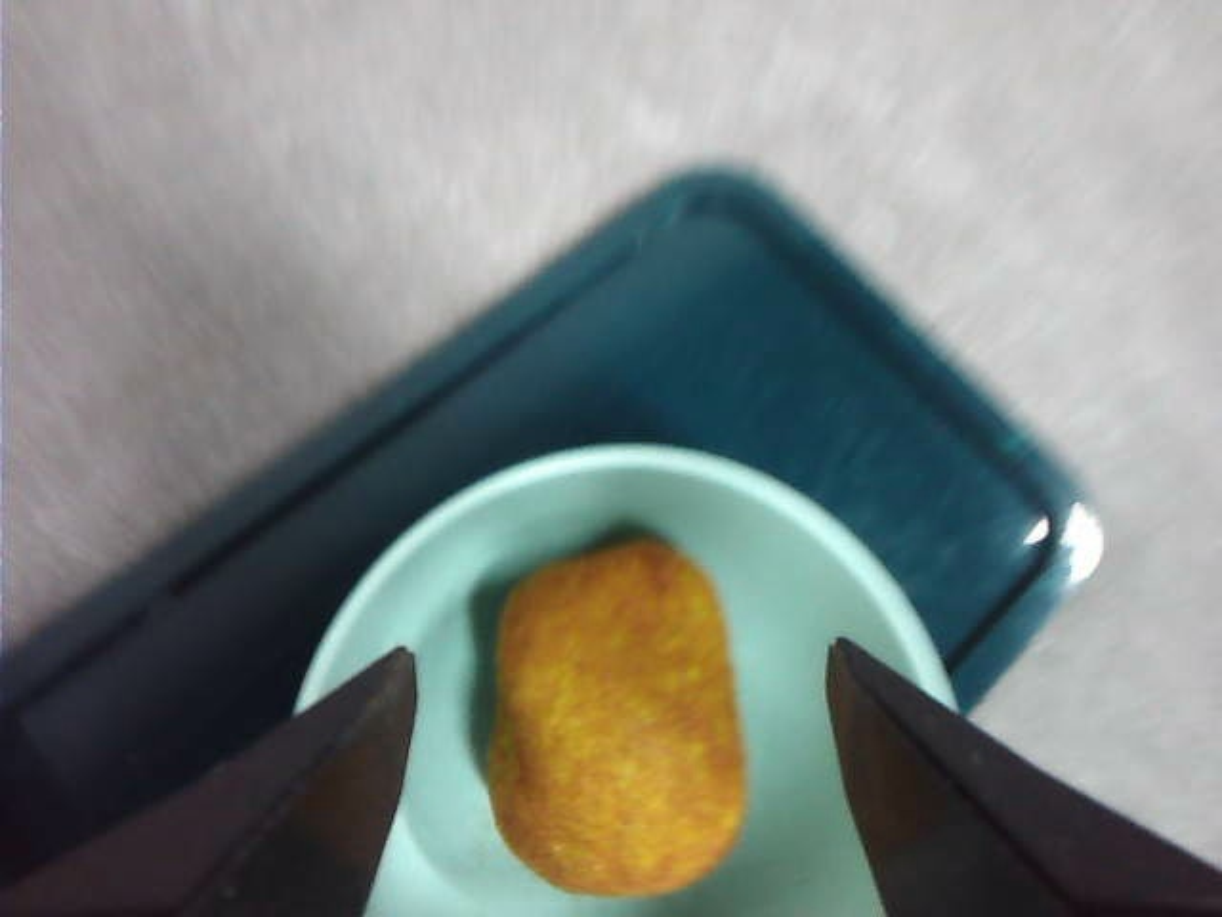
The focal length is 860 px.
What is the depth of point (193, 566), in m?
0.205
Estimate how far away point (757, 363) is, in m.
0.248
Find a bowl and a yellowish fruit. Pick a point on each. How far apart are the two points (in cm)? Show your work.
Bowl: pixel (802, 554), depth ≈ 18.5 cm
Yellowish fruit: pixel (615, 719), depth ≈ 16.7 cm
Offset across the image ≈ 5.0 cm
Depth offset = 18.5 - 16.7 = 1.8 cm
Total distance = sqrt(offset across the image^2 + depth offset^2) = sqrt(5.0^2 + 1.8^2) = 5.3 cm
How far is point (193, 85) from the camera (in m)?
0.250
